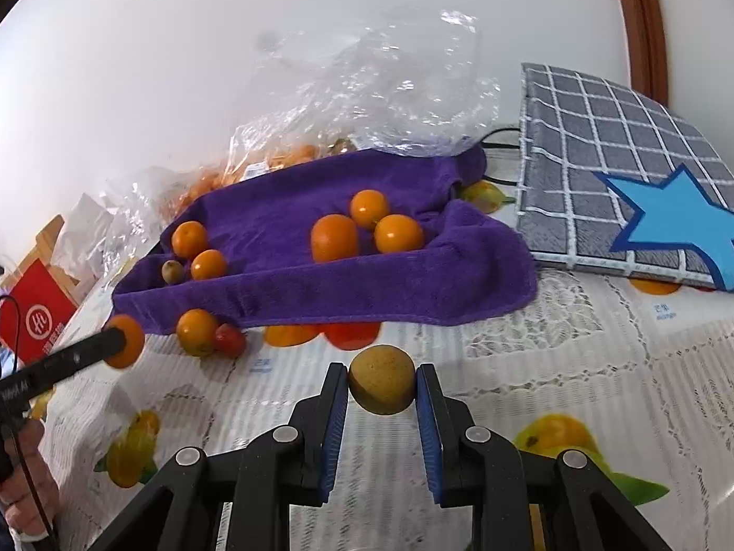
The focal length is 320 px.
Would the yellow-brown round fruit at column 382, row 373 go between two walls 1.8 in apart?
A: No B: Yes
B
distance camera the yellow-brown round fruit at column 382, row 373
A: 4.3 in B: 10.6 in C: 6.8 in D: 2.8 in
A
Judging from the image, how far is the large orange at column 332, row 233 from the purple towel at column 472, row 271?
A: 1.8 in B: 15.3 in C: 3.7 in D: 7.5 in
C
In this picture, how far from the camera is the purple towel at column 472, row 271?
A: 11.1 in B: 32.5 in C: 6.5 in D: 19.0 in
C
